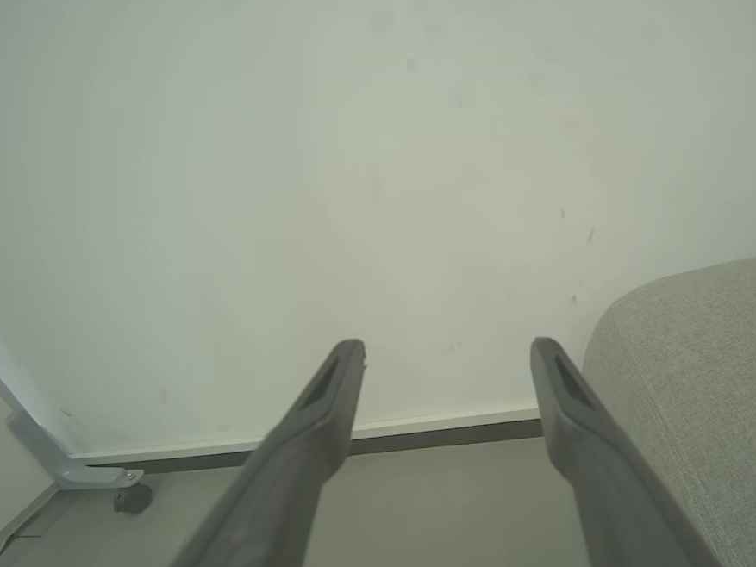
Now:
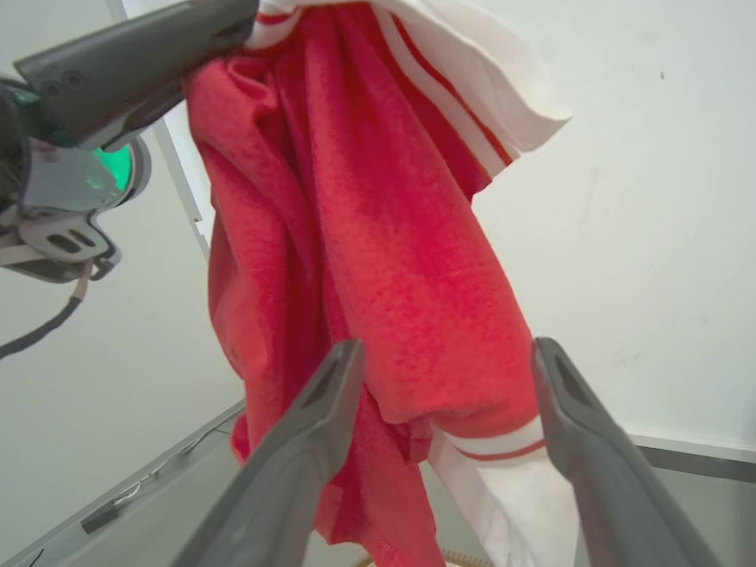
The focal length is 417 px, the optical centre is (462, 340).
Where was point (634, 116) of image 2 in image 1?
[391, 106]
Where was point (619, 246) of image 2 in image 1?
[412, 236]
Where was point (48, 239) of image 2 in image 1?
moved
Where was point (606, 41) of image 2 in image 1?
[345, 33]
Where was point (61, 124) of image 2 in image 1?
moved
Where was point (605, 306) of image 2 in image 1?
[416, 298]
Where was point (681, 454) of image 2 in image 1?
[519, 421]
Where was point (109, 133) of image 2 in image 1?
moved
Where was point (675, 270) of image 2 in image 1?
[468, 251]
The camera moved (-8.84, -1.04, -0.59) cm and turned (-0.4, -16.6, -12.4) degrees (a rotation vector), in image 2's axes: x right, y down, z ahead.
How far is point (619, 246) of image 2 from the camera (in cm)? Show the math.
In image 1: (412, 236)
Lens distortion: small
With the camera's turn undone = (412, 236) rotated by (0.4, 16.6, 12.4) degrees = (557, 236)
Disparity in x = 557 - 619 = -62 px
Pixels from centre = 557 - 462 = 95 px
Depth = (focal length · move right - pixels from centre · move ahead) / disparity = (417 · (-8.84) - 95 · (-0.59)) / (-62) = (-3686.28 - (-56.05)) / (-62) = -3630.23 / (-62) = 58.6 cm
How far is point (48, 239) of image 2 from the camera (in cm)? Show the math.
In image 1: it moved, so can't triangulate
Depth ≈ 13.2 cm
